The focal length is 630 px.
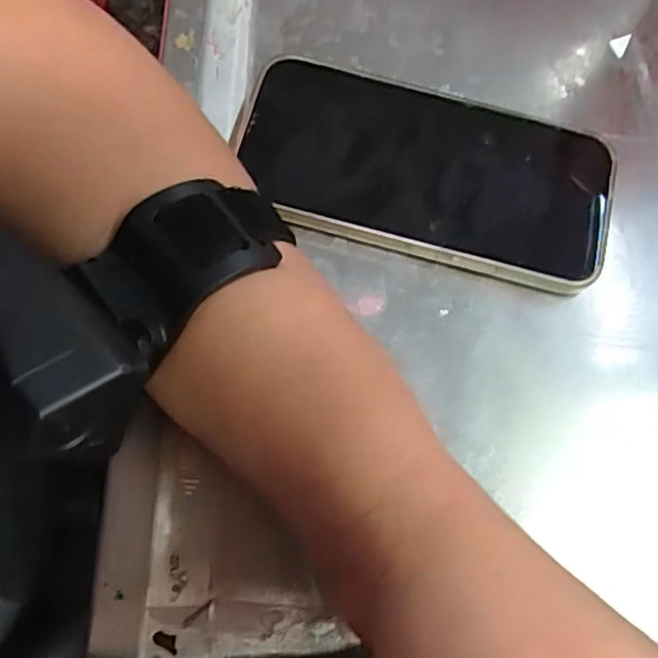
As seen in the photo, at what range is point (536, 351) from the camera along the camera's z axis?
256 mm

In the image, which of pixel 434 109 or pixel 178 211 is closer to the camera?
pixel 178 211

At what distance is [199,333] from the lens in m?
0.175

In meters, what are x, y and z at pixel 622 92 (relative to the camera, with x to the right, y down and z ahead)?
(0.141, -0.114, 0.303)

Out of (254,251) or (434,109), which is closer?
(254,251)

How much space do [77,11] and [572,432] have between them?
23.8 centimetres

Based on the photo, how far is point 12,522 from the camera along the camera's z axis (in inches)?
10.82

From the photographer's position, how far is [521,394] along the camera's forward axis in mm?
252

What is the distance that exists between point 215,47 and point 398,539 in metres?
0.231

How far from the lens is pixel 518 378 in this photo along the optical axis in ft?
0.831

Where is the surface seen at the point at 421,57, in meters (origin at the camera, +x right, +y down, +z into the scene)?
(0.043, -0.126, 0.293)

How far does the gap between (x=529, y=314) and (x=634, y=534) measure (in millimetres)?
94

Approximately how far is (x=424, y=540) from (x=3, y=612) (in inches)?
7.96

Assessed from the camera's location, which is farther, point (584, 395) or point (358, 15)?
point (358, 15)

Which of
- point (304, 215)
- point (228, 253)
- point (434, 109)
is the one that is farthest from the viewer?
point (434, 109)

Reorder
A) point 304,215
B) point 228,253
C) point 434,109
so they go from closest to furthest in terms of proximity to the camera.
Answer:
point 228,253, point 304,215, point 434,109

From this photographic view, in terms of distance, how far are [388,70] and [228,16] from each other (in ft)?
0.251

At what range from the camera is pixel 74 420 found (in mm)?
152

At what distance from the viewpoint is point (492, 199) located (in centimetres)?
26.4

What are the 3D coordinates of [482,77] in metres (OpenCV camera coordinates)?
(0.073, -0.120, 0.299)

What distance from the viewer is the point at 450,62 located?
30.0 cm

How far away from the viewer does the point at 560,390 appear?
255 millimetres
